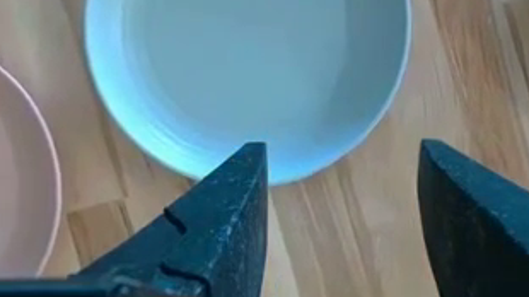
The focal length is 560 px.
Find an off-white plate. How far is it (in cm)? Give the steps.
Pixel: (248, 11)
Endpoints: (86, 13), (409, 27)
Size in pixels = √((409 - 86)² + (27 - 13)²) = 323 px
Physical size ≈ 19.6 cm
Distance = focal length · physical size / size in pixels = 560 · 19.6 / 323 = 34.0 cm
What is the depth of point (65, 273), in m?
0.359
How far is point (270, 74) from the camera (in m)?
0.356
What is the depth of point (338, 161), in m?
0.356
